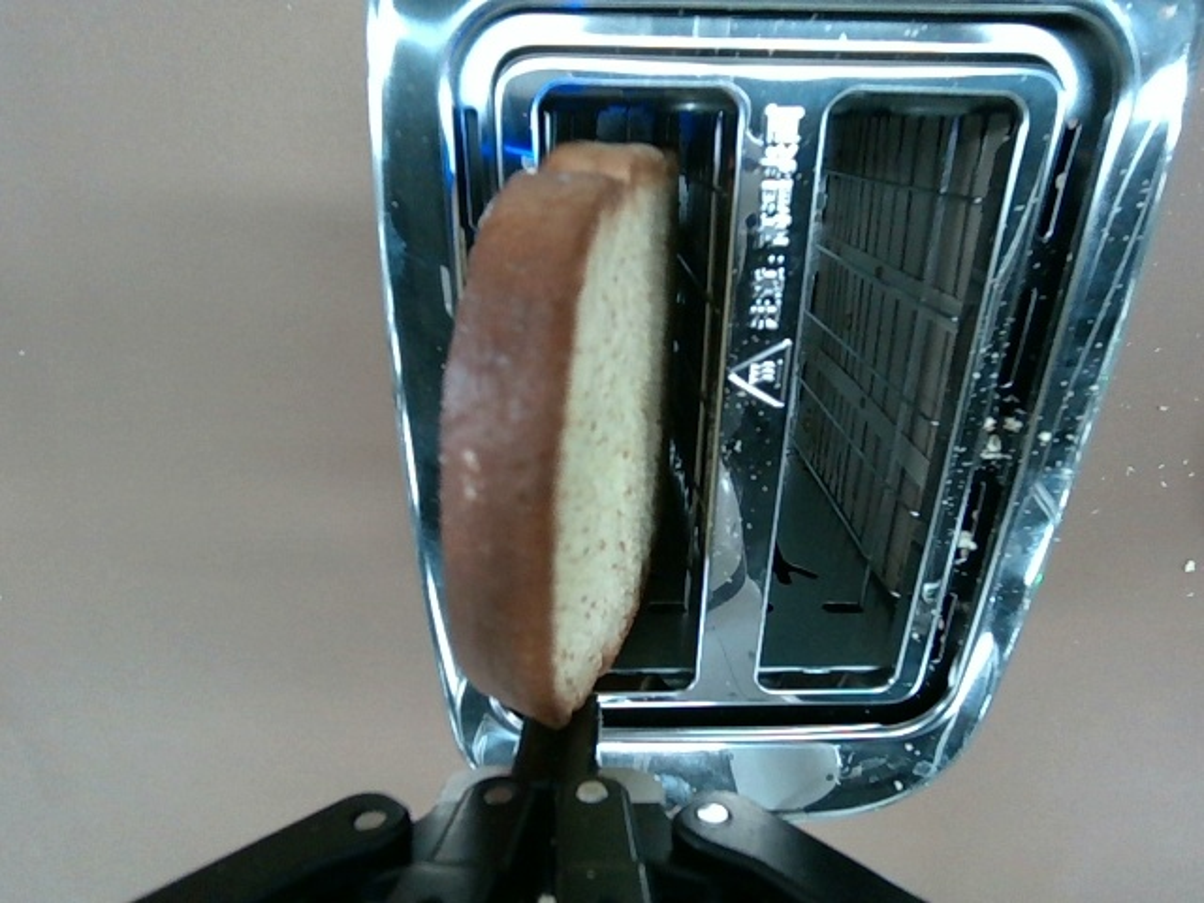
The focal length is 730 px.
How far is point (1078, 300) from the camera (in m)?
0.143
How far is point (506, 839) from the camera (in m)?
0.104
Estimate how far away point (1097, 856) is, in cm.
49.6
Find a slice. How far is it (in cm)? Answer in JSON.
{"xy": [565, 416], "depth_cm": 11.4}
